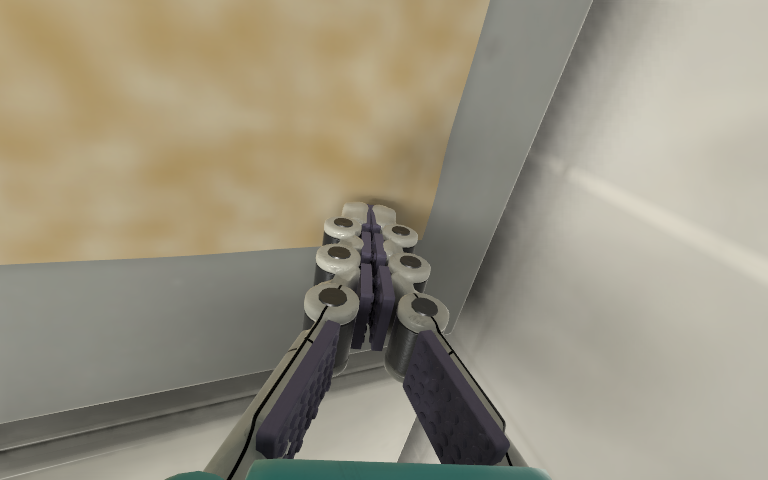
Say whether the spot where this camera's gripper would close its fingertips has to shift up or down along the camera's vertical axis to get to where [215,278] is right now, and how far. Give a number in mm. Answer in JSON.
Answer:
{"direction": "down", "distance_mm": 21}

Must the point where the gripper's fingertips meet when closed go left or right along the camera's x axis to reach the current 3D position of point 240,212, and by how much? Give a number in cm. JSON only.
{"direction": "left", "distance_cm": 6.3}

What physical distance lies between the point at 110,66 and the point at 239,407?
245mm

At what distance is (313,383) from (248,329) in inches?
6.17

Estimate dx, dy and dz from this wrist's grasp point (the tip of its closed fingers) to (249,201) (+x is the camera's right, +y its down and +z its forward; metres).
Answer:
(-0.058, -0.019, 0.012)

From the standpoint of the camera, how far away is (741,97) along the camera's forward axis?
0.476 feet

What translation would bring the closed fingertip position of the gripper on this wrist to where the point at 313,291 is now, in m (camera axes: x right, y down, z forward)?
(-0.012, 0.014, -0.058)

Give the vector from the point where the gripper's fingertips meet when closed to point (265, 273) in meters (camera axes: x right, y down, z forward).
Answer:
(-0.060, 0.019, 0.041)

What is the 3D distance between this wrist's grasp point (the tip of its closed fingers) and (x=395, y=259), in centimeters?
3.7

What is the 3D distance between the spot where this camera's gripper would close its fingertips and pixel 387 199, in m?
0.048

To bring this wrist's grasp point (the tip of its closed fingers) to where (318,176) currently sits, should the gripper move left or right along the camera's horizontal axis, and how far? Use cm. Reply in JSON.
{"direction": "left", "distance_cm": 2.5}

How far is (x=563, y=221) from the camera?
226 millimetres

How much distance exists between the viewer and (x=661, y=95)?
172 mm

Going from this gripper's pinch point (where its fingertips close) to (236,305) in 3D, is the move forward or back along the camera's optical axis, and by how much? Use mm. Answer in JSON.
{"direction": "forward", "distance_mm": 45}

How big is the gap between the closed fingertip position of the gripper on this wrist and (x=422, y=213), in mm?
68

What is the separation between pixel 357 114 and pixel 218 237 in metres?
0.092

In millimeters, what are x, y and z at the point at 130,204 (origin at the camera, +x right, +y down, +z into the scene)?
(-109, -15, 143)

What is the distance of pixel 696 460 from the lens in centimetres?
16.6

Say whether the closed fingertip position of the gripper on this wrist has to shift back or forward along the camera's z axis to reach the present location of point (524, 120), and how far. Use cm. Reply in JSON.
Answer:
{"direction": "forward", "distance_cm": 4.9}

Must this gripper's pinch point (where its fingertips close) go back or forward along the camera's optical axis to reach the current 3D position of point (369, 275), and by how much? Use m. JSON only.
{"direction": "back", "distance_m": 0.044}
